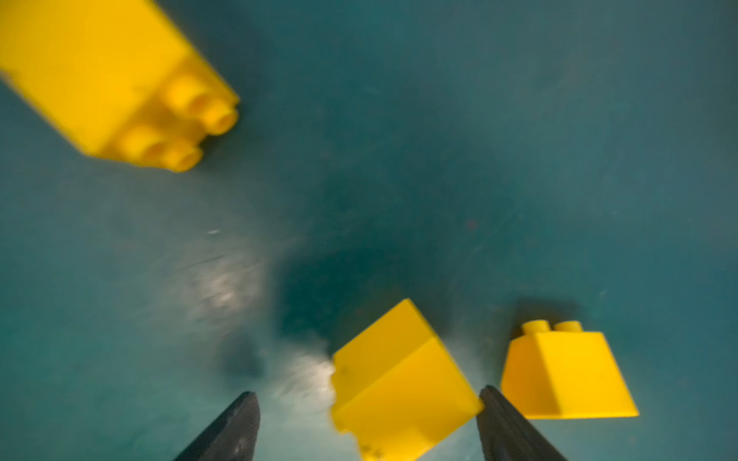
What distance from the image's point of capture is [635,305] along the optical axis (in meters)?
0.121

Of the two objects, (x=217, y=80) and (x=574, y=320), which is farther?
(x=574, y=320)

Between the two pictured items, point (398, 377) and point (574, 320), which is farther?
point (574, 320)

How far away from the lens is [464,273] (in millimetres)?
107

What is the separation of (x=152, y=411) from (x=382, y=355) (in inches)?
3.85

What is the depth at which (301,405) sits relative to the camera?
111mm

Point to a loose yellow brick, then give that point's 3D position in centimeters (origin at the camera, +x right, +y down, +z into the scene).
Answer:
[403, 383], at (1.2, 4.2, 8.0)

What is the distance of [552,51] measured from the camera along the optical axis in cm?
9.4

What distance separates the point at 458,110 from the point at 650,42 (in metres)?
0.078

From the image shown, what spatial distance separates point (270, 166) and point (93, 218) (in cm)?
6.1

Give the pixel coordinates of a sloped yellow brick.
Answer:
[567, 375]

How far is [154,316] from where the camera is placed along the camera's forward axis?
0.317ft

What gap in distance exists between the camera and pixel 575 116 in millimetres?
100

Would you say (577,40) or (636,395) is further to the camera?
(636,395)

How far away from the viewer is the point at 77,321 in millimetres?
94

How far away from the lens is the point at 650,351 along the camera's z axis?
128 millimetres

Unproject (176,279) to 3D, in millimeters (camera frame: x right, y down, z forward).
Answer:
(-69, 13, 95)

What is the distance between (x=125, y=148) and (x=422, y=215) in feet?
0.293

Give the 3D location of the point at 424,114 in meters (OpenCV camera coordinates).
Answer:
(0.021, -0.042, 0.093)
